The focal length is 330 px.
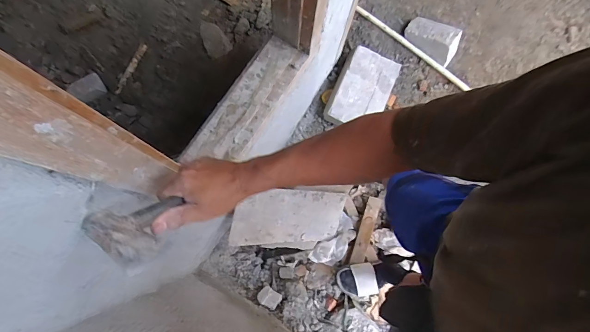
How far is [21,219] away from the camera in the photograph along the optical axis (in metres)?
0.260

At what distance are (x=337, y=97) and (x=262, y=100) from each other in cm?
50.6

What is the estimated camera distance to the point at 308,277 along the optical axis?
1206 mm

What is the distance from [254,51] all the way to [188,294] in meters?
0.887

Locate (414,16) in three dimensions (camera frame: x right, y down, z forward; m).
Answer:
(0.501, -0.627, 1.402)

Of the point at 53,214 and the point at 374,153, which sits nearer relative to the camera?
the point at 53,214

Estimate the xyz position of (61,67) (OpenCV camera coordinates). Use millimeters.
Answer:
(-892, -377, 1276)

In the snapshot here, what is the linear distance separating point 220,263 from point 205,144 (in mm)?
572

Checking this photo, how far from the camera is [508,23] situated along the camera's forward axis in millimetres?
1441

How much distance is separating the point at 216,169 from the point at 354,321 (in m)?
0.974

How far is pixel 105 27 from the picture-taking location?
131.4 cm

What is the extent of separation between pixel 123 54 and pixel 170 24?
217 mm

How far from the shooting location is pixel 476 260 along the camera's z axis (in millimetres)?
331

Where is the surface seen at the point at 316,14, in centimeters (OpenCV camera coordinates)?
(4.2, -30.4, 67.2)

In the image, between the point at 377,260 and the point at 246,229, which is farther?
the point at 377,260

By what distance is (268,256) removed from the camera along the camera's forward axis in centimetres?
123.7

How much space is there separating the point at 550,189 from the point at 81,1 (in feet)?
5.387

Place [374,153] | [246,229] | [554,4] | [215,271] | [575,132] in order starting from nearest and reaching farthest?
[575,132] → [374,153] → [246,229] → [215,271] → [554,4]

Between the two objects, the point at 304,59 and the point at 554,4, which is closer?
the point at 304,59

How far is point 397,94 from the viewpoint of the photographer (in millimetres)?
1351

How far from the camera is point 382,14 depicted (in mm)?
1389

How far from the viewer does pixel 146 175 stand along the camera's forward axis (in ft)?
1.294

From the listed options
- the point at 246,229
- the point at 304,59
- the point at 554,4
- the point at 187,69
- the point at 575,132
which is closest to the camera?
the point at 575,132
